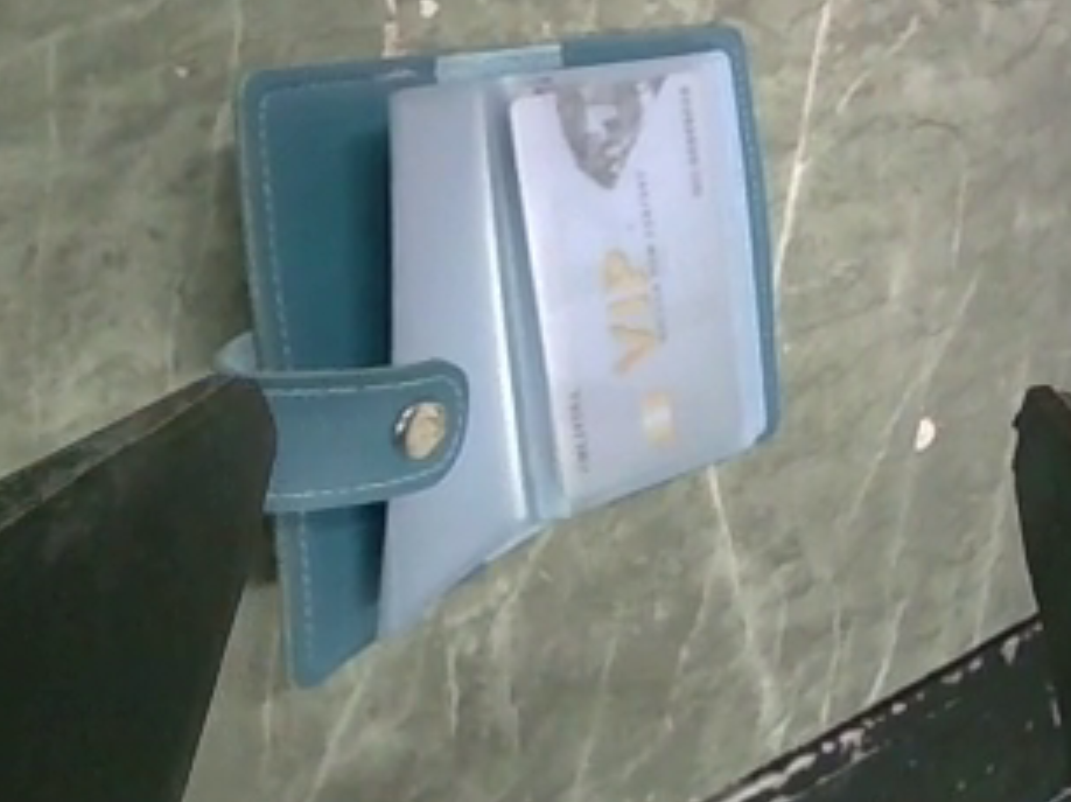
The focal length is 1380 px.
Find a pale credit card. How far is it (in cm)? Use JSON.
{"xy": [621, 148], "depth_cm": 29.8}
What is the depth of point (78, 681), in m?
0.11
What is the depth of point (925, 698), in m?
0.41
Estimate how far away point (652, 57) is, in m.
0.31
